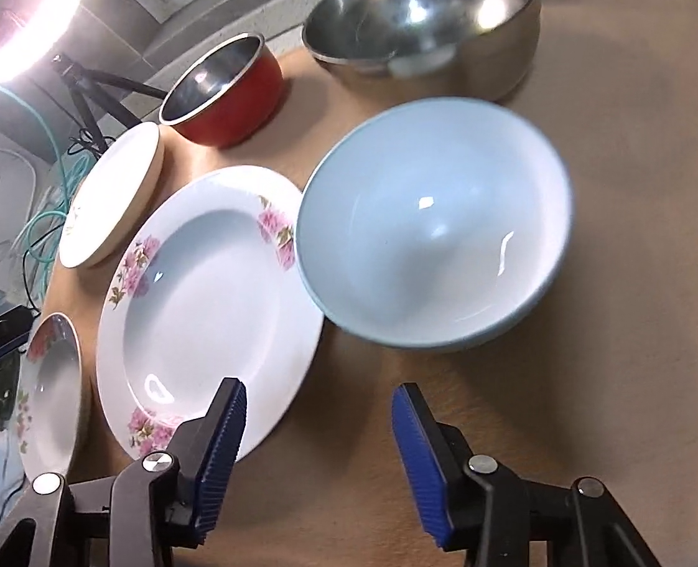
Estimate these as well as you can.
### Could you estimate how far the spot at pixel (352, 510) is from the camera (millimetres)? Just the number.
165

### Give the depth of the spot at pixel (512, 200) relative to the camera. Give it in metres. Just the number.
0.150

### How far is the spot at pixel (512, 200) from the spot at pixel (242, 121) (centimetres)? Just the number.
22.5

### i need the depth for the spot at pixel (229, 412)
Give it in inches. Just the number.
3.7

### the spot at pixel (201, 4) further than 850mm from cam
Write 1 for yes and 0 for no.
0

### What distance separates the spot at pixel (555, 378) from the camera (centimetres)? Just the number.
15.2

